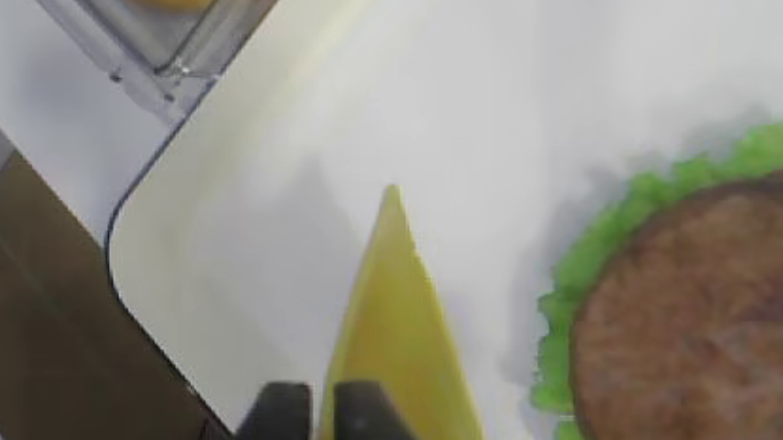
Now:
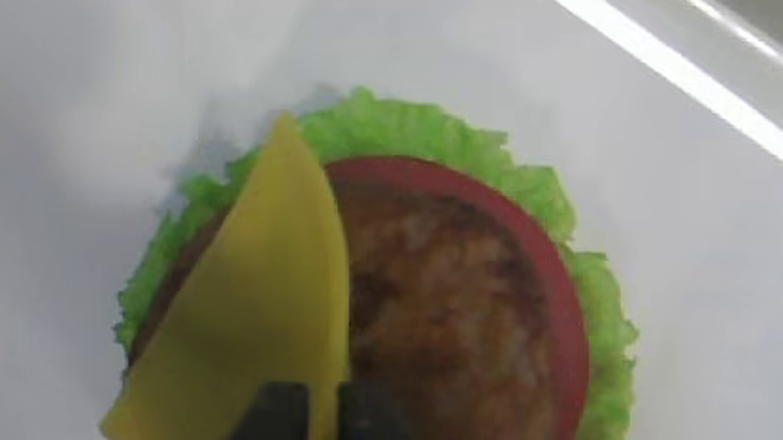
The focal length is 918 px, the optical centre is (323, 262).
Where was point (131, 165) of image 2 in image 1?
[555, 163]
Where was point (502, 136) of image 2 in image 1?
out of view
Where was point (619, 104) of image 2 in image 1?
out of view
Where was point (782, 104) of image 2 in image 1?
out of view
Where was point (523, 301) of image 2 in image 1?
out of view
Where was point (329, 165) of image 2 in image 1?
[781, 170]
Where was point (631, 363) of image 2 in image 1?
out of view
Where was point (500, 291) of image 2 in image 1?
out of view
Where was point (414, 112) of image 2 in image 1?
out of view
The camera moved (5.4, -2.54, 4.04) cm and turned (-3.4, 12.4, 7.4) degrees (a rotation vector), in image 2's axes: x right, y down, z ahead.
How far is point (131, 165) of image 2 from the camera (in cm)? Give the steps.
In image 1: (555, 163)
Lens distortion: small
Without the rotation = (555, 163) rotated by (3.4, -12.4, -7.4) degrees = (335, 95)
Shift in x = 335 - 131 = 204 px
Pixels from centre = 335 - 323 = 12 px
Depth = (focal length · move right - pixels from centre · move ahead) / shift = (918 · 5.4 - 12 · 4.04) / 204 = (4957.2 - 48.48) / 204 = 4908.72 / 204 = 24.1 cm
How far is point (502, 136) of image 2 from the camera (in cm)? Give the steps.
In image 1: out of view, so can't triangulate
Depth ≈ 20.3 cm
